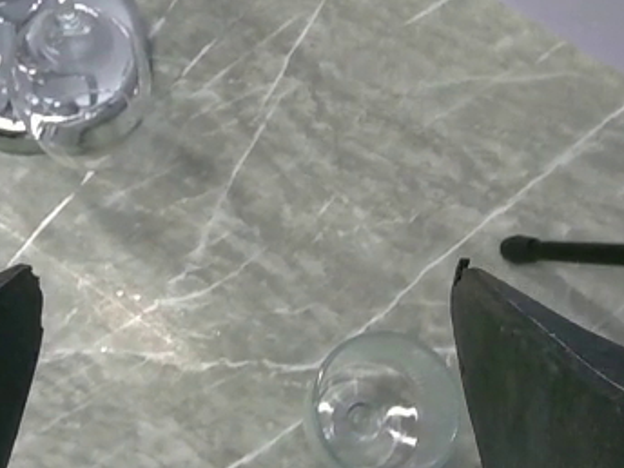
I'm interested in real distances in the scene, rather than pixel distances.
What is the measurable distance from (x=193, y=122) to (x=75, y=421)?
207 mm

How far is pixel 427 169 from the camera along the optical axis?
19.22 inches

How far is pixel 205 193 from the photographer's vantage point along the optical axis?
470mm

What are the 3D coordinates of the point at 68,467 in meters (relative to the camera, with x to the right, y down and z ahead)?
(-0.141, 0.134, 0.409)

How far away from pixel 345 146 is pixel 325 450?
19.8cm

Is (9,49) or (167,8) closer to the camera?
(9,49)

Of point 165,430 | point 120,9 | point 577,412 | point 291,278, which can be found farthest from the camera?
point 120,9

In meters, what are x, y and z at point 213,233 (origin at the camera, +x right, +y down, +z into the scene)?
(-0.065, -0.001, 0.462)

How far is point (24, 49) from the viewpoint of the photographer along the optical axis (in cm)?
46.9

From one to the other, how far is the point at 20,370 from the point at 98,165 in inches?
13.90

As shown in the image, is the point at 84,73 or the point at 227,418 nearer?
the point at 227,418

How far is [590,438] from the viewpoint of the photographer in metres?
0.088

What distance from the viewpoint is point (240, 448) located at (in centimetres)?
42.1

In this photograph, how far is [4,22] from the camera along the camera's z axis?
1.571ft

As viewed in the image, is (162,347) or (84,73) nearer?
(162,347)

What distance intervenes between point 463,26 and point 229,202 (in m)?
0.222

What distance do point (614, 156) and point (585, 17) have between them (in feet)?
0.336

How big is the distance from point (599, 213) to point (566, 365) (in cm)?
42.5

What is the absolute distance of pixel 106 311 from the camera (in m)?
0.440

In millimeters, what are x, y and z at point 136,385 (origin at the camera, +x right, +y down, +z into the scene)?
(-105, 90, 427)

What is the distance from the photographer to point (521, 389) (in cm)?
11.2

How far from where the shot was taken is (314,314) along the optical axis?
1.476 ft

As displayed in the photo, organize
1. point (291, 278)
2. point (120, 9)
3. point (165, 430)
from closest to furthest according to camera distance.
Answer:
1. point (165, 430)
2. point (291, 278)
3. point (120, 9)
